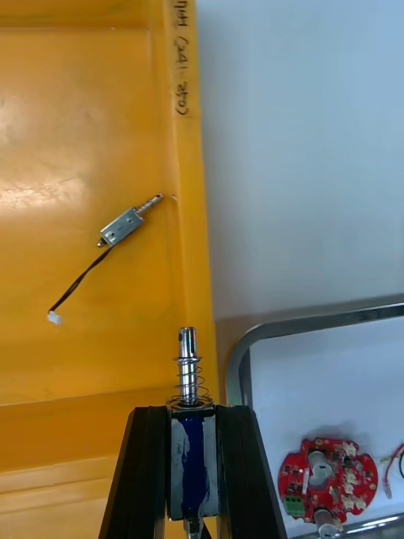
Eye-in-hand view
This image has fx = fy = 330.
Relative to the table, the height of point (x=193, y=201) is 68 millimeters.
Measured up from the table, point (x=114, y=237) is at 18 millimeters.
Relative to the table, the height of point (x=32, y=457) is 57 millimeters.
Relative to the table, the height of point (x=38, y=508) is 64 millimeters.
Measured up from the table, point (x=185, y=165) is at 68 millimeters.
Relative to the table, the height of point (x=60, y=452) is 56 millimeters.
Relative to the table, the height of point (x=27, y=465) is 63 millimeters.
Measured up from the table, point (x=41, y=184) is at 0 millimeters.
